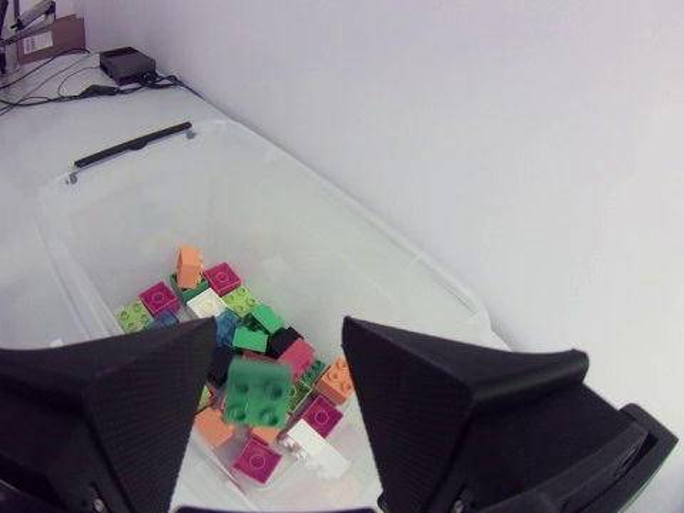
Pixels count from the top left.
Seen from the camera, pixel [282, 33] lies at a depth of 456 millimetres.
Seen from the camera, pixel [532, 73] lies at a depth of 283 millimetres.
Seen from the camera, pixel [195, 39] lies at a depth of 585 millimetres.
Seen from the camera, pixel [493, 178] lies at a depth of 377 millimetres.
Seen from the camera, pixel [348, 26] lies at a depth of 388 millimetres.
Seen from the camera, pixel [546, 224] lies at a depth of 353 millimetres.
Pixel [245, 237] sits 294 millimetres from the camera.
